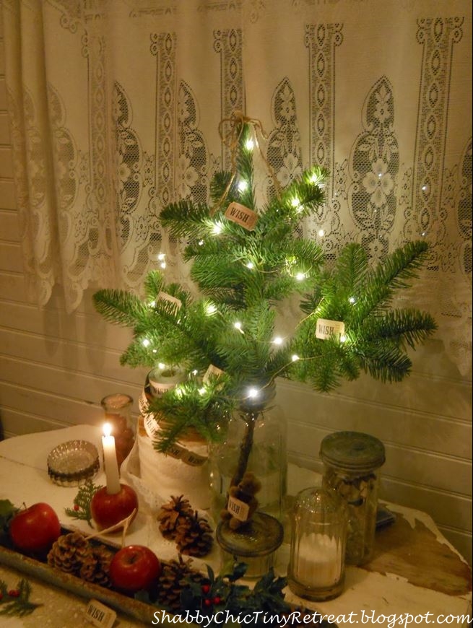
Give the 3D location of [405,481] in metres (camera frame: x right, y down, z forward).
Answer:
(0.36, 0.36, 1.26)

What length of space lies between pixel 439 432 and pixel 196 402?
0.58 meters

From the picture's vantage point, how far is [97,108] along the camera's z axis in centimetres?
120

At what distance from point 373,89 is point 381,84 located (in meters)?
0.01

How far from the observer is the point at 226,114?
1.10 metres

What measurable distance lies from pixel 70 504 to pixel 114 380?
46 centimetres

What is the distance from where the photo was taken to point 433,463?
1.22 meters

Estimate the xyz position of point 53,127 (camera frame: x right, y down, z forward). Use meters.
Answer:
(-0.38, -0.39, 1.23)

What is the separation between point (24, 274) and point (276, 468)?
32.7 inches

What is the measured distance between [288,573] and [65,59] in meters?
1.05

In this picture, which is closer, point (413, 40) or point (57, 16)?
point (413, 40)

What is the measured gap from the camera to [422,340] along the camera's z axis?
1004 millimetres

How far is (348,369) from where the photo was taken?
865 millimetres

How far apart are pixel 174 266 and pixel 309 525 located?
584mm

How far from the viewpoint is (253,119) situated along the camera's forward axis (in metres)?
0.98

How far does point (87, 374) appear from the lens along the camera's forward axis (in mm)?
1586

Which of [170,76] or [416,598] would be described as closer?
[416,598]

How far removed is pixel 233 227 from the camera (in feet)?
3.13

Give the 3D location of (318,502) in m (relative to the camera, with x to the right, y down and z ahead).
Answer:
(0.13, 0.29, 0.91)

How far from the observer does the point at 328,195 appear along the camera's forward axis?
1060 mm

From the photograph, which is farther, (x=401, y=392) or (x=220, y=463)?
(x=401, y=392)
